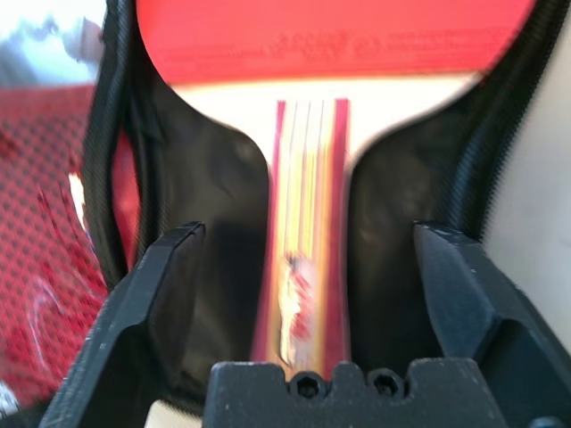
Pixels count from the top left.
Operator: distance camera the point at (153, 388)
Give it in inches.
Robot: 3.2 inches
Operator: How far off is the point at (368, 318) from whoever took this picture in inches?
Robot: 5.0 inches
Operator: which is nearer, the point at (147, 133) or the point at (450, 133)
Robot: the point at (450, 133)
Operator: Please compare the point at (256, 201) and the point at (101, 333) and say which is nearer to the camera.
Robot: the point at (101, 333)
